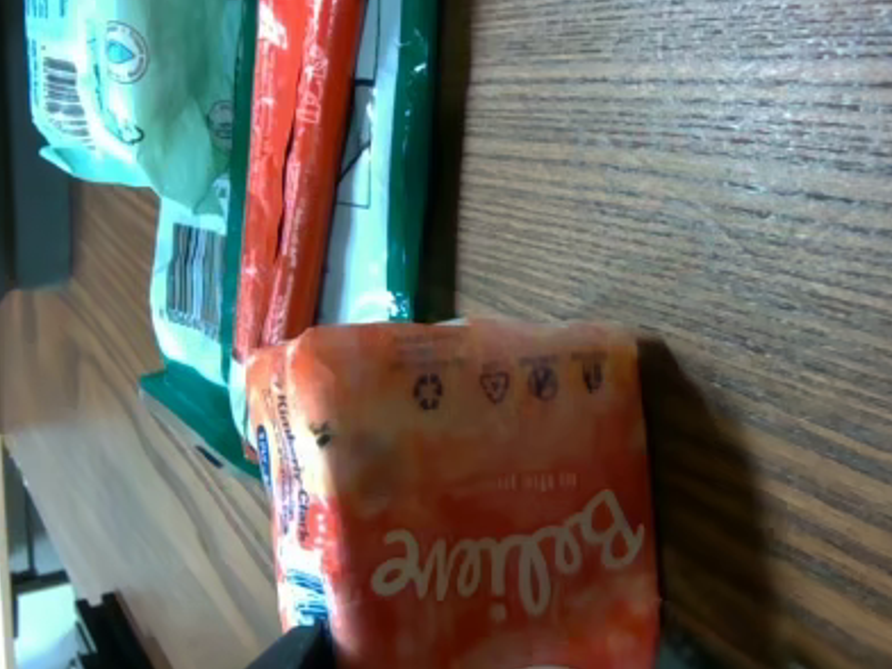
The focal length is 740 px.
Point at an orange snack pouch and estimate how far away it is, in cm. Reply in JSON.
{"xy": [453, 440], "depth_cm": 9.1}
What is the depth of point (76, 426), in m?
0.44
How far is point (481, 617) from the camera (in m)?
0.09
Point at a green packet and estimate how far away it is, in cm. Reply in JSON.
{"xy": [128, 39], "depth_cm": 16.7}
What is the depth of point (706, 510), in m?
0.11
